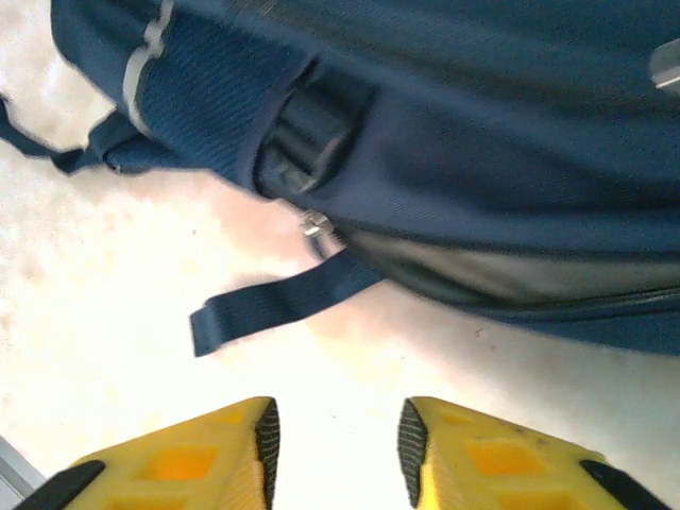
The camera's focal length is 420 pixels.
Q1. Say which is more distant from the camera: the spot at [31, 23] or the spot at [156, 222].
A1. The spot at [31, 23]

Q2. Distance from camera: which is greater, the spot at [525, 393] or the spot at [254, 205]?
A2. The spot at [254, 205]

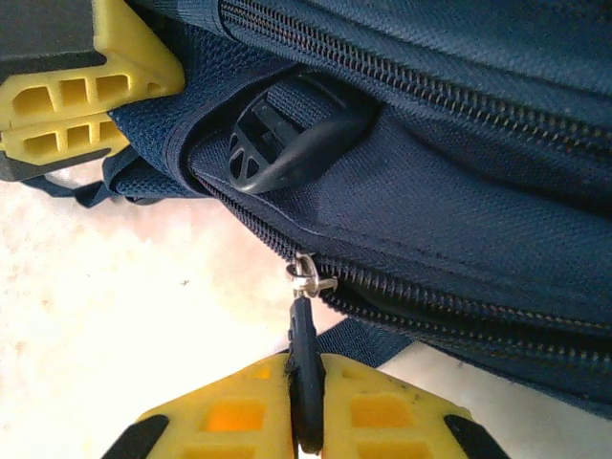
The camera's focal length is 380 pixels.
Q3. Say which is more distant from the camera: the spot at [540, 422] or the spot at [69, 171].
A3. The spot at [69, 171]

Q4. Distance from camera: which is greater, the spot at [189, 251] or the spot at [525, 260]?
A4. The spot at [189, 251]

